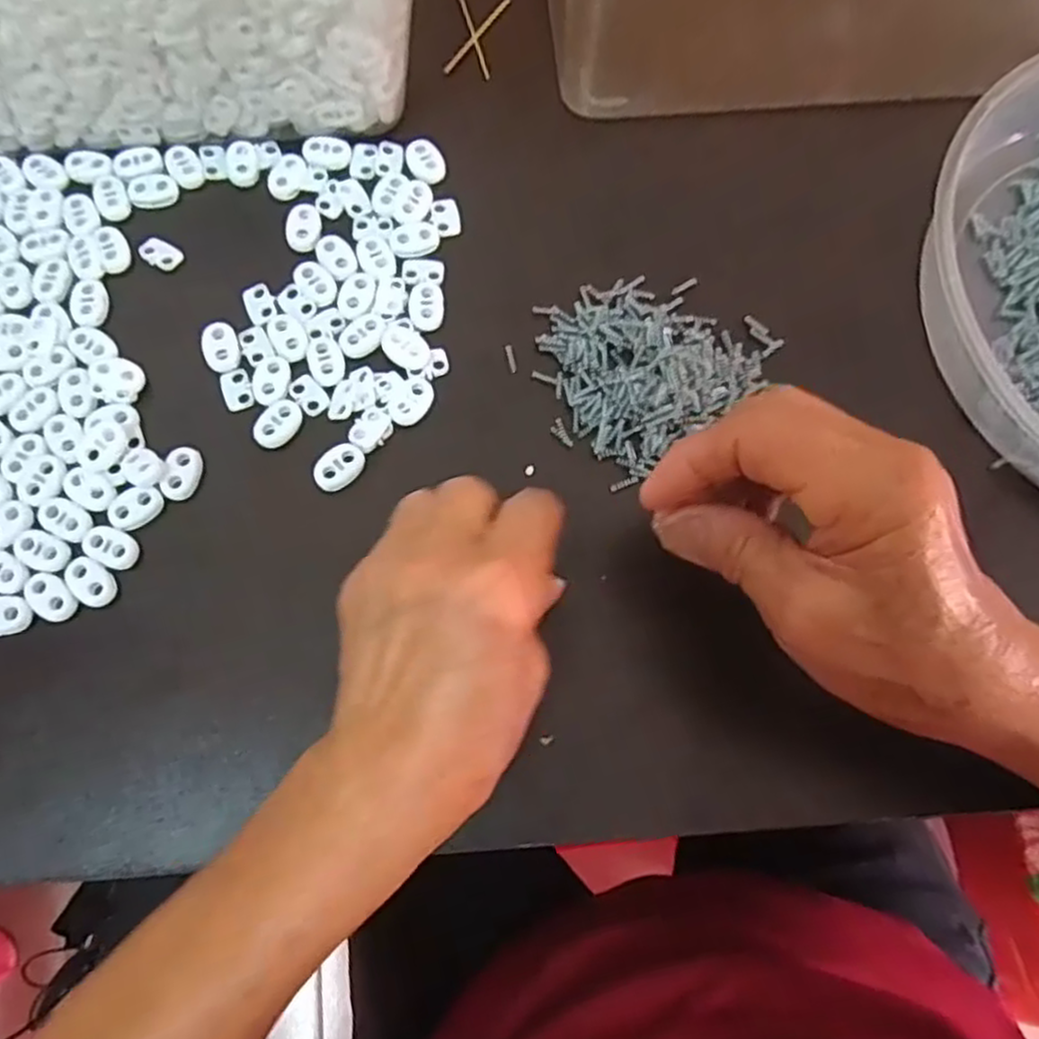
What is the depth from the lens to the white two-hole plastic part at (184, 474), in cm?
29.5
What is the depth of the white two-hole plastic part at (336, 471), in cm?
29.7
